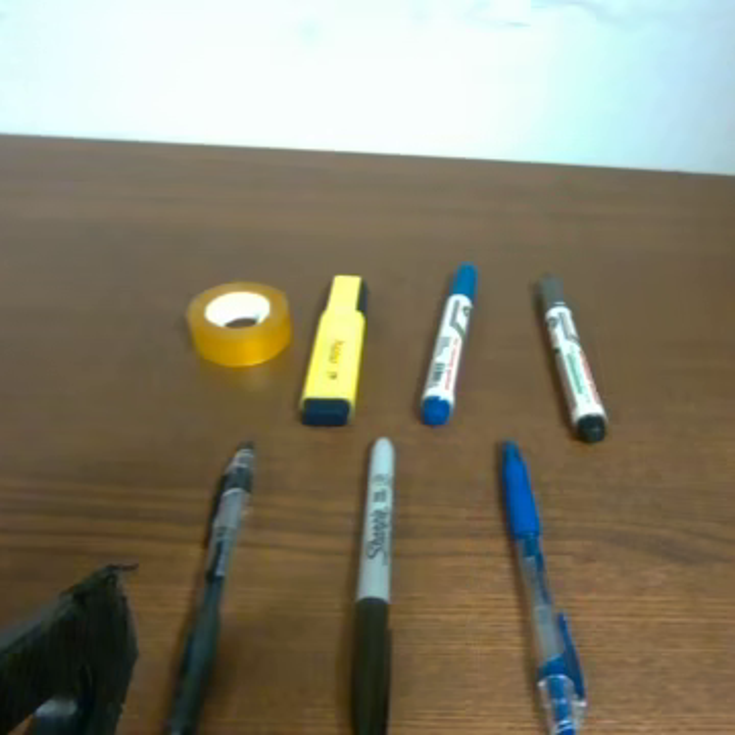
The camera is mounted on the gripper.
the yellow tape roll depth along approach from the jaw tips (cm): 28.0
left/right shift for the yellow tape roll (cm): left by 12.6
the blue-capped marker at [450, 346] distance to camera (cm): 36.3
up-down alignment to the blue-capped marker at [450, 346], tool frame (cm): down by 7.0
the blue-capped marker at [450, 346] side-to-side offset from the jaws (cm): left by 0.7
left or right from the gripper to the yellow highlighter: left
